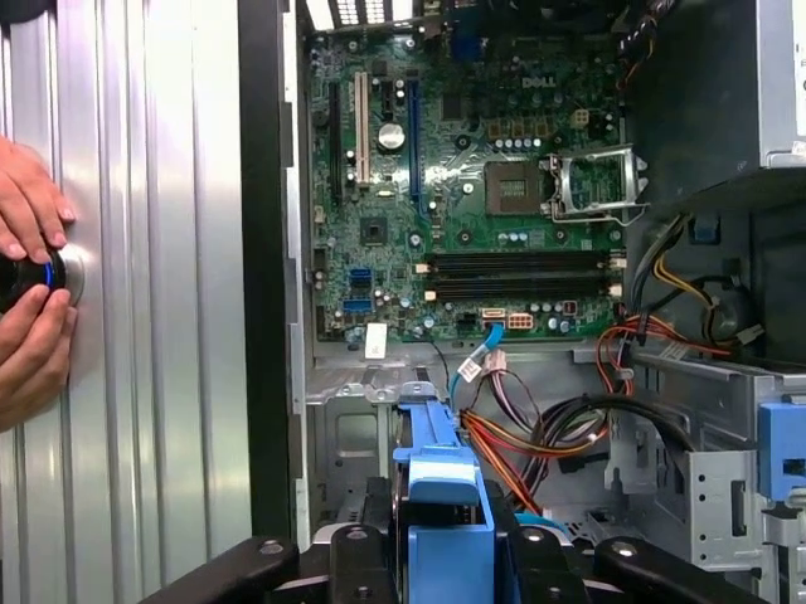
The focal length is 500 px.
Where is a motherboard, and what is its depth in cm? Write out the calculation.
Pixel: (443, 141)
Opposite edges: (312, 188), (627, 185)
Span in pixels = sqrt((627 - 312)^2 + (188 - 185)^2) = 315 px
Actual span ≈ 24.1 cm
Depth = focal length * actual span / span in pixels = 500 * 24.1 / 315 = 38.3 cm
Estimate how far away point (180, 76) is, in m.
0.411
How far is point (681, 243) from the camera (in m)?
0.397
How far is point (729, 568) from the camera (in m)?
0.247
